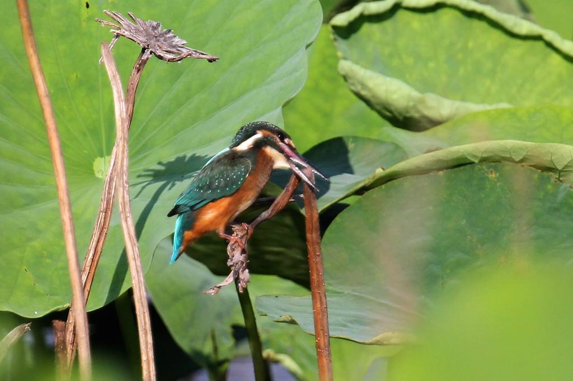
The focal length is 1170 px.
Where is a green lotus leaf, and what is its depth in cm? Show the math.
Location: (228, 314)
Edge pixels: (145, 282), (381, 375)
Span in pixels = √((381 - 145)² + (375 - 282)²) = 254 px
Actual span ≈ 23.1 cm
Depth = focal length × actual span / span in pixels = 1170 × 23.1 / 254 = 106.4 cm
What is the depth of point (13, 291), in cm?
85.2
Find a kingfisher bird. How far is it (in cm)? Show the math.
Location: (234, 182)
Edge pixels: (170, 260), (287, 135)
Span in pixels = √((287 - 170)² + (260 - 135)²) = 171 px
Actual span ≈ 12.4 cm
Depth = focal length × actual span / span in pixels = 1170 × 12.4 / 171 = 84.8 cm
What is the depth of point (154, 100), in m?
0.93
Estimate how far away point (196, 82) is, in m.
0.93
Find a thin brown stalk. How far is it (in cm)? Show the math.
Location: (102, 212)
Edge pixels: (68, 365), (144, 49)
Span in pixels = √((144 - 68)² + (365 - 49)²) = 325 px
Actual span ≈ 21.6 cm
Depth = focal length × actual span / span in pixels = 1170 × 21.6 / 325 = 77.8 cm
